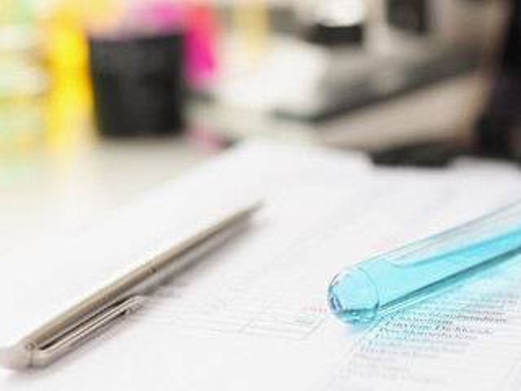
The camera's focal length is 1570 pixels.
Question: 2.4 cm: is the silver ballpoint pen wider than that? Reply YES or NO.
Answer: NO.

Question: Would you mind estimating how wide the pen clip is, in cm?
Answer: 0.5 cm.

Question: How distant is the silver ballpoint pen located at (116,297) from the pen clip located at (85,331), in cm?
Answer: 2.1 cm.

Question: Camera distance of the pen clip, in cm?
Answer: 43.5 cm.

